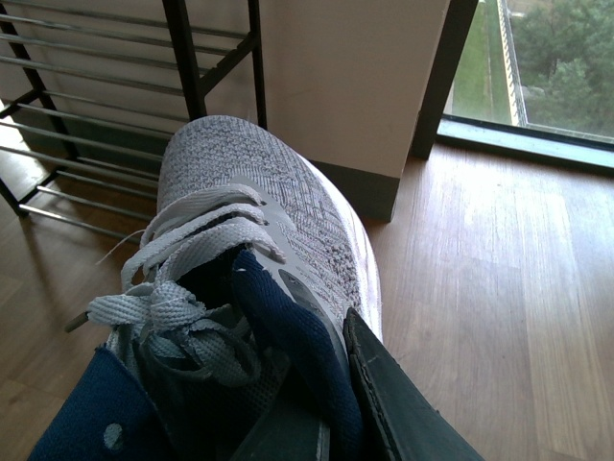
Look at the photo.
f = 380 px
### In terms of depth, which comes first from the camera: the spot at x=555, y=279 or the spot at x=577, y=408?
the spot at x=577, y=408

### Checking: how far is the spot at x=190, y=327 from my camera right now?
9.4 centimetres

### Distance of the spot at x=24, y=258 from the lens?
81.1 centimetres

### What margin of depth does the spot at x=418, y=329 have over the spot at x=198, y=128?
47.9 centimetres

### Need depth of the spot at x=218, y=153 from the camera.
17.6 centimetres

